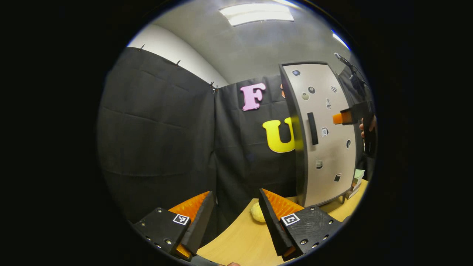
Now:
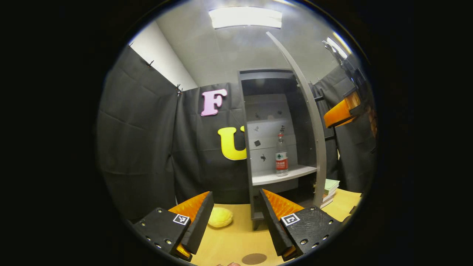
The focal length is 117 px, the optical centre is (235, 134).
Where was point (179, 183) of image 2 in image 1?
[221, 179]
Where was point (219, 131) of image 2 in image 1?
[264, 125]
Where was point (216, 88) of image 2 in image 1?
[253, 82]
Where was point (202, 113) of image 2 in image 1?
[244, 108]
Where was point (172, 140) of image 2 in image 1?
[214, 136]
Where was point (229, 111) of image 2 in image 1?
[270, 104]
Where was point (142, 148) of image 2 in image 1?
[184, 146]
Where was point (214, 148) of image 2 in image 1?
[260, 142]
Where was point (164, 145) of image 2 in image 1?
[206, 141]
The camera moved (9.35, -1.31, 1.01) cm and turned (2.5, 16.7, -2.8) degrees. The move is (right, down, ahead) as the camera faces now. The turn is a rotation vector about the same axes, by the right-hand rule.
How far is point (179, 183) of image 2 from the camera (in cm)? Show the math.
Same point in image 1: (221, 179)
Lens distortion: too large to triangulate
Depth by eye ≈ 98.8 cm
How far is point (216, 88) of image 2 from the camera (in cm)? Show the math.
Same point in image 1: (253, 82)
Lens distortion: too large to triangulate
Depth by eye ≈ 127.9 cm
